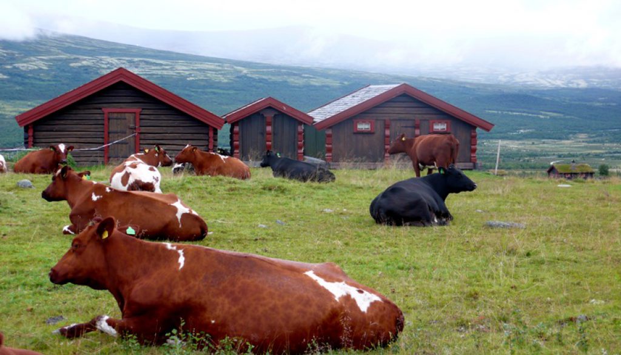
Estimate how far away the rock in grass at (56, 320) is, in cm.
739.5
